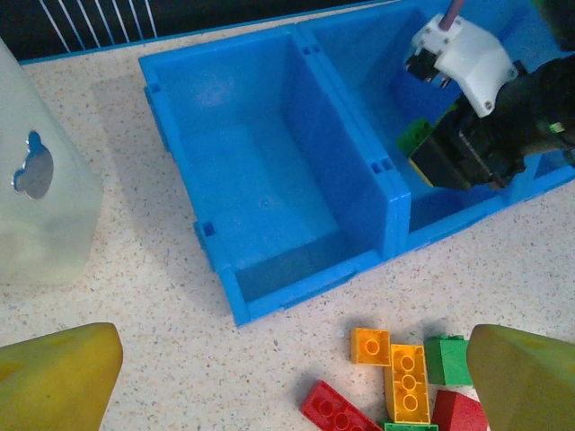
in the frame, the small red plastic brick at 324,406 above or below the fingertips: Below
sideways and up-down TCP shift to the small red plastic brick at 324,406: Right 1.1 in / down 8.2 in
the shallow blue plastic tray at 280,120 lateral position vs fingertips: Left 0.6 in
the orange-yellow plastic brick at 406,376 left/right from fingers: Right 4.1 in
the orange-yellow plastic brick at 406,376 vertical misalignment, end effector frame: Down 7.9 in
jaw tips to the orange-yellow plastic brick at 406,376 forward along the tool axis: 5.8 in
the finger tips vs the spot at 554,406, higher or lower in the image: Higher
